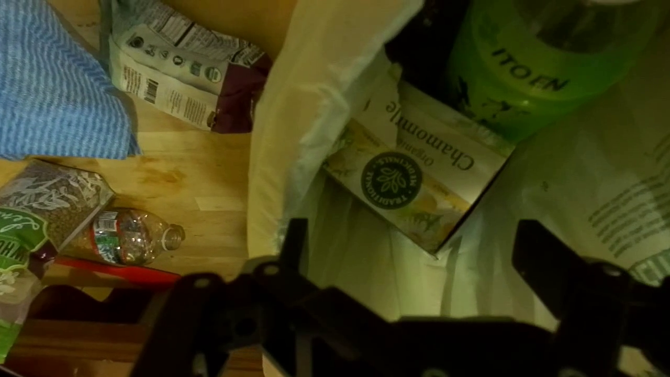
Q1. How wide is the torn-open chamomile tea carton where the fingers would close on it (inches)?
A1. 2.9

Q2. Find the depth of the torn-open chamomile tea carton. [inches]
A2. 8.0

